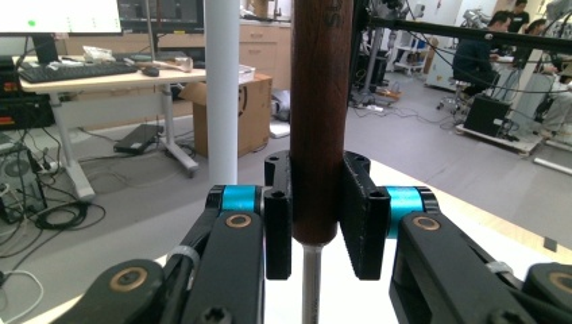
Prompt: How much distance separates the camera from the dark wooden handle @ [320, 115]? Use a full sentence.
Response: From the viewpoint of this photo, the dark wooden handle @ [320, 115] is 0.09 metres away.

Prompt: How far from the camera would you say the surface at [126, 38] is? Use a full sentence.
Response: From where the picture was taken, the surface at [126, 38] is about 1.80 metres away.

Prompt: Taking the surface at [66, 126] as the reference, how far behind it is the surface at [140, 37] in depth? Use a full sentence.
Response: From the viewpoint, the surface at [140, 37] is farther than the surface at [66, 126] by approximately 0.26 metres.

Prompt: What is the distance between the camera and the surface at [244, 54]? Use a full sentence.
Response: The surface at [244, 54] lies at roughly 3.01 metres from the camera.

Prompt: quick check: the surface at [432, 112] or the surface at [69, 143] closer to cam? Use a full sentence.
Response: In the comparison between the surface at [432, 112] and the surface at [69, 143], the closer to the camera is the surface at [69, 143].

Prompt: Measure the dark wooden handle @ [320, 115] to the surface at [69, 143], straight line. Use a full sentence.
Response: From the dark wooden handle @ [320, 115] to the surface at [69, 143] it is 1.99 metres.

